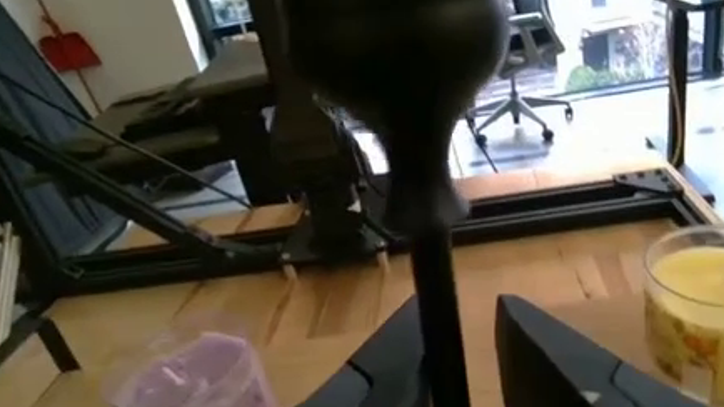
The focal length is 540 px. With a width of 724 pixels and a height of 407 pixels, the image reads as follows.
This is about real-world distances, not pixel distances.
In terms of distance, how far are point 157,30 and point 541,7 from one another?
2.337m

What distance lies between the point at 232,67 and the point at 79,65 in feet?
9.945

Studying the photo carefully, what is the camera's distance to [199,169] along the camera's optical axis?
3.441 ft

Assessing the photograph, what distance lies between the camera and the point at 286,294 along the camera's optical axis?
585 mm

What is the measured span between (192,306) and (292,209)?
0.221 metres

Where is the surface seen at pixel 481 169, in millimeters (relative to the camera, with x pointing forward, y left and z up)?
(2877, -650, 183)

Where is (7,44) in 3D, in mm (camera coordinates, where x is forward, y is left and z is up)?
(2942, 1771, 799)

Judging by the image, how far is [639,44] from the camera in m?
3.340

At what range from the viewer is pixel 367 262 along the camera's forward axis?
601 mm

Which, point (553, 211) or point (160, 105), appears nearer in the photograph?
point (553, 211)

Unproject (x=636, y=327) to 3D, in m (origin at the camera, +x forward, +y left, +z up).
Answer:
(0.406, -0.219, -0.099)

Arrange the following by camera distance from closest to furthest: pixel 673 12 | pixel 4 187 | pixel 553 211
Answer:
1. pixel 553 211
2. pixel 4 187
3. pixel 673 12

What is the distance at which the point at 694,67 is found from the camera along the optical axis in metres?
3.243

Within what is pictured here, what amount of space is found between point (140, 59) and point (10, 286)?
10.835ft

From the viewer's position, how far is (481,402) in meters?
0.382

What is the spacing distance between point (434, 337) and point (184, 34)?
3.797 metres

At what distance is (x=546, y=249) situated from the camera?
1.767ft

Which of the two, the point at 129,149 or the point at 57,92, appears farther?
the point at 57,92

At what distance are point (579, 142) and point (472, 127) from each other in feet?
2.388

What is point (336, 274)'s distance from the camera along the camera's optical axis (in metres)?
0.595

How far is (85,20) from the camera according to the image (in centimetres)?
355.7

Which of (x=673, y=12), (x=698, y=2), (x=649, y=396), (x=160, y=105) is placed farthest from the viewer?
(x=673, y=12)

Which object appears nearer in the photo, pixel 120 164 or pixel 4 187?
pixel 4 187
